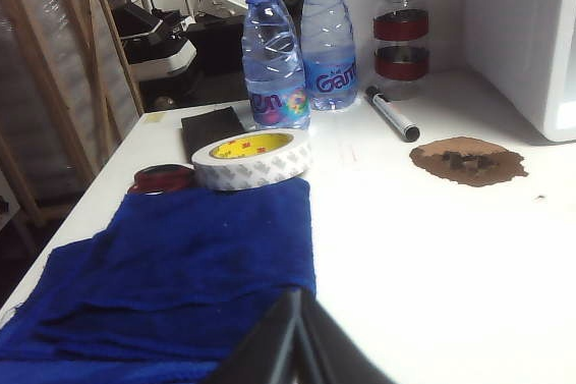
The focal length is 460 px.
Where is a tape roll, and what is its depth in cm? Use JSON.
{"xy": [247, 161], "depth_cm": 40.7}
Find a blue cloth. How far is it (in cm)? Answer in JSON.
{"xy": [136, 309], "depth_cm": 30.8}
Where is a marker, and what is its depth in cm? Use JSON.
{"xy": [410, 131], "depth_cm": 48.4}
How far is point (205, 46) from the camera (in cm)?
339.9
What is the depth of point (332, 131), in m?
0.530
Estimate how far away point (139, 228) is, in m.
0.387
